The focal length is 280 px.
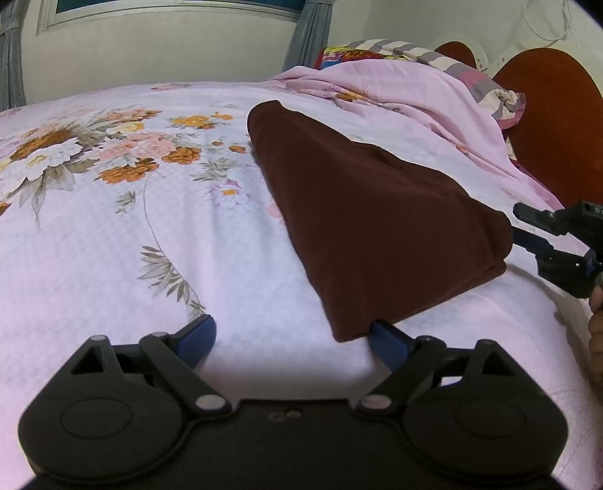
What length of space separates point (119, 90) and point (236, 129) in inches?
23.53

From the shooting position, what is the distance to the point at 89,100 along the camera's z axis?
500 millimetres

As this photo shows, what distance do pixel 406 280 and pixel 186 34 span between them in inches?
65.60

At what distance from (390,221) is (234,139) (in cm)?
24.4

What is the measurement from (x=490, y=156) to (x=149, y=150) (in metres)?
0.78

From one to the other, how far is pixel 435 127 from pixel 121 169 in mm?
673

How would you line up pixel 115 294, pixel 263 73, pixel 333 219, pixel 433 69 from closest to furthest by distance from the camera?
1. pixel 115 294
2. pixel 333 219
3. pixel 433 69
4. pixel 263 73

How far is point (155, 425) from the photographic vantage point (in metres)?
0.05

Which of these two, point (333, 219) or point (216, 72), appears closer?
point (333, 219)

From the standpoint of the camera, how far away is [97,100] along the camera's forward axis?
488mm

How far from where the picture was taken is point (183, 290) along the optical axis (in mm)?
144

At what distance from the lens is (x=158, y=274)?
14.7 cm

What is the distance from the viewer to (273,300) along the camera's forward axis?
15.3cm

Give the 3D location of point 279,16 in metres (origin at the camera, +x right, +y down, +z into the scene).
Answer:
(-0.093, -1.434, 1.210)

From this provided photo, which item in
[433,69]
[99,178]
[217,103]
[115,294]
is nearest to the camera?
[115,294]

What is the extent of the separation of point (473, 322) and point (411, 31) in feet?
5.50

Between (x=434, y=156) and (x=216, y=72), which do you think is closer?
(x=434, y=156)

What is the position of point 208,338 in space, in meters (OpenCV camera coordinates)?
(-0.040, 0.037, 0.120)

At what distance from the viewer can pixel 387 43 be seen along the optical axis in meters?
0.74

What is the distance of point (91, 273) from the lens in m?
0.13

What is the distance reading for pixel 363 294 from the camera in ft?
0.50

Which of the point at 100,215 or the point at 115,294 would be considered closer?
the point at 115,294

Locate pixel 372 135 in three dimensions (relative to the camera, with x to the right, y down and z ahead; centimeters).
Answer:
(14.4, -22.9, 47.9)
